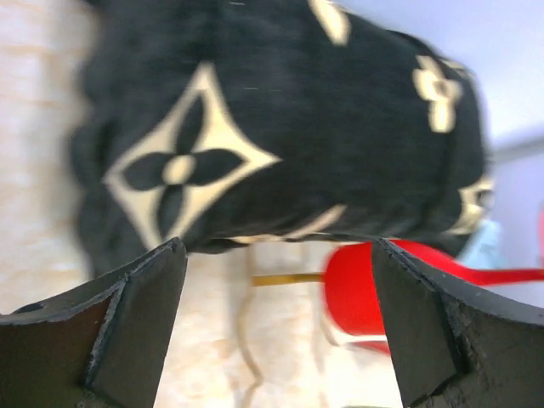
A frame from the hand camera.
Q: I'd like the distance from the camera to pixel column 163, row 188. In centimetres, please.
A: 26.8 centimetres from the camera.
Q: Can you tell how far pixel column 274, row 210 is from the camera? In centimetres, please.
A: Its depth is about 31.9 centimetres.
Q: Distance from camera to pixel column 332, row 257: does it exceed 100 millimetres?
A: Yes.
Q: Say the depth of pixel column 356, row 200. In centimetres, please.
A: Around 37.5 centimetres.
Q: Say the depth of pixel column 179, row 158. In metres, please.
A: It's roughly 0.267 metres from the lens.
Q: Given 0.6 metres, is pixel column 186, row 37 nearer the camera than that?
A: Yes.
